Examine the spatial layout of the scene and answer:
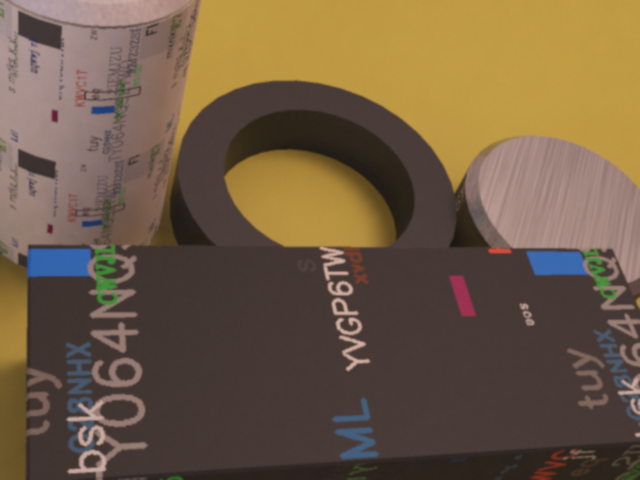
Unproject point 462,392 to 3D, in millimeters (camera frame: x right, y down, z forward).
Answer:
(41, 44, 266)

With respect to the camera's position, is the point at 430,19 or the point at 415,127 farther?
the point at 430,19

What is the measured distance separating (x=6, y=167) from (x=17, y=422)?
0.264 feet

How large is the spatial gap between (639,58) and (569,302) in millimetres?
260

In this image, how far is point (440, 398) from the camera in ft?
0.861

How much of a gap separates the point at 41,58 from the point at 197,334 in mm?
86

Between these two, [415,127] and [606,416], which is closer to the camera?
[606,416]

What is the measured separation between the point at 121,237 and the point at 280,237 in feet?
0.234

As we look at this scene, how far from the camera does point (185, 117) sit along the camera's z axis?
1.296ft

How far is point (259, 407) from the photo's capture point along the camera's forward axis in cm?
24.7

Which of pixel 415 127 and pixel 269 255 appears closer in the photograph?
pixel 269 255

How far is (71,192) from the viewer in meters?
0.291

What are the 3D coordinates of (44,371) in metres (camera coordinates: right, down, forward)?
(-0.070, 0.034, 0.238)

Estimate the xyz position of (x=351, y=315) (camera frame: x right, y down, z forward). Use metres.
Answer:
(0.009, 0.022, 0.273)

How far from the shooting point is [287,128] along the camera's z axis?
1.271ft

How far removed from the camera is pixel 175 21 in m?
0.256

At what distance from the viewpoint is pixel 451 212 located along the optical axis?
365 millimetres

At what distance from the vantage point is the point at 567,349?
0.285m

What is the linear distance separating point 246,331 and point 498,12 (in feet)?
1.007

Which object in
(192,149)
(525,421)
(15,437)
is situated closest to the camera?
(525,421)

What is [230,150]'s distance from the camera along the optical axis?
0.366 meters

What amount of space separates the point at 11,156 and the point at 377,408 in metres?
0.134

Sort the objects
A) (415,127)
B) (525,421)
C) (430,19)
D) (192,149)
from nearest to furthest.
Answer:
(525,421) → (192,149) → (415,127) → (430,19)
